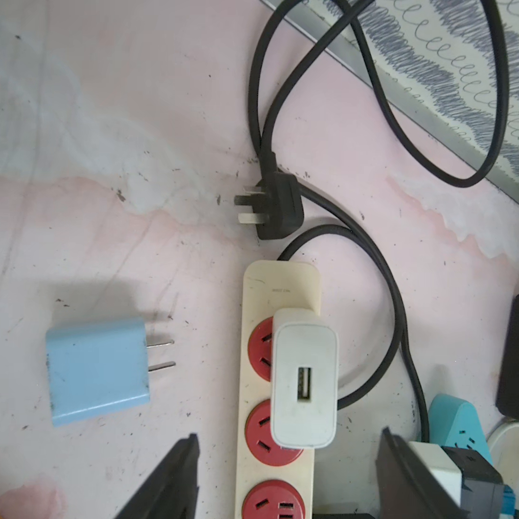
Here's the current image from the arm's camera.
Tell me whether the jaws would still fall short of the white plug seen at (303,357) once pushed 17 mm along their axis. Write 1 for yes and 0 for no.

1

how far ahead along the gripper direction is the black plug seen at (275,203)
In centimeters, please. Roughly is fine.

13

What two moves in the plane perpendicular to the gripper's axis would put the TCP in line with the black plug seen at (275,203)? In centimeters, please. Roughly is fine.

left: 1, up: 4

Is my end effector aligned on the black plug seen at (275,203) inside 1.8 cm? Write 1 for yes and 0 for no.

0

